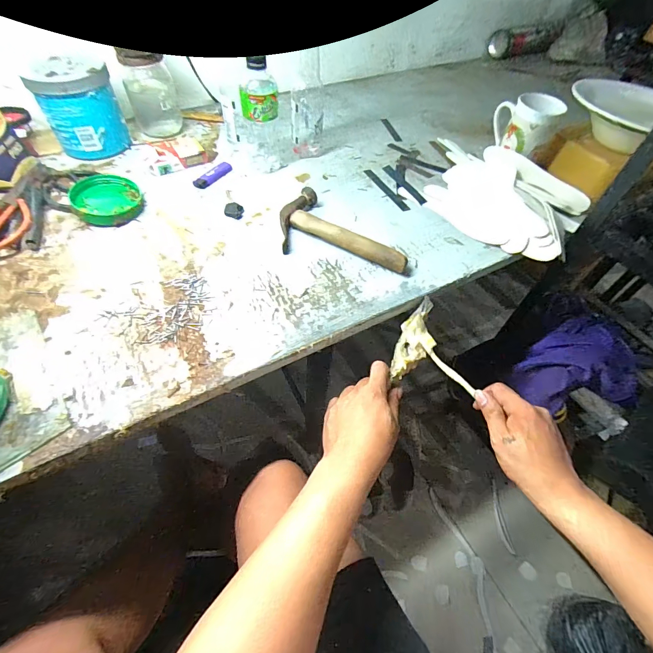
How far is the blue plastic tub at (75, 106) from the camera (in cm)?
59.5
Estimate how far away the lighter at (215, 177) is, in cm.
61.4
